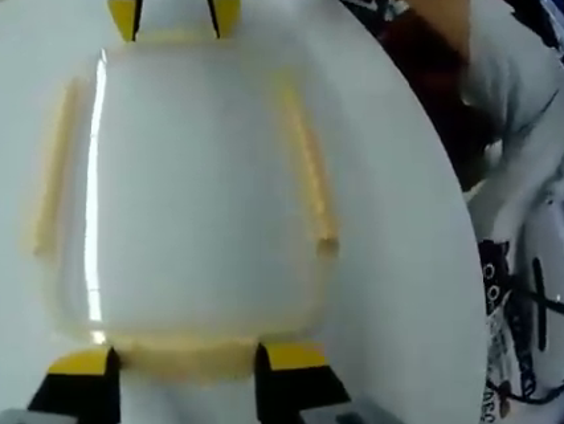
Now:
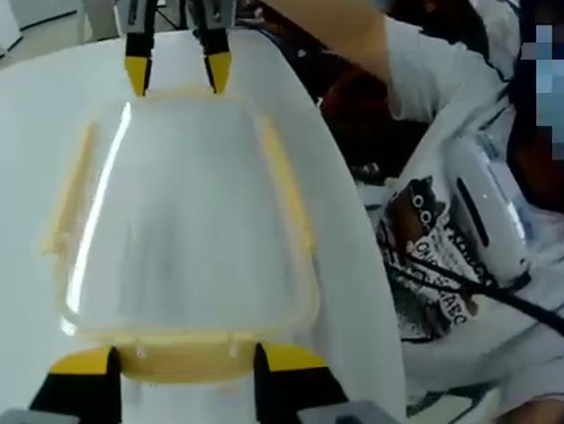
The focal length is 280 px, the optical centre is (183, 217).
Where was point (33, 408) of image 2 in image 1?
on the gripper
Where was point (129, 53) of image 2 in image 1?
moved
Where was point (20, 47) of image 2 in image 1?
out of view
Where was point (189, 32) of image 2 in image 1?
out of view
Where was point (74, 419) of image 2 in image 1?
on the gripper
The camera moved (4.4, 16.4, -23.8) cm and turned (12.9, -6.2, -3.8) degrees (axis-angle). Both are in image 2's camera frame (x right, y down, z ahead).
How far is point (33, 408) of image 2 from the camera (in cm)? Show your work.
Same point in image 1: it moves with the camera, so can't triangulate
Estimated depth ≈ 5.8 cm
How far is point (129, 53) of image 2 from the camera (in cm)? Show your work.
Same point in image 1: it moved, so can't triangulate
Estimated depth ≈ 20.8 cm
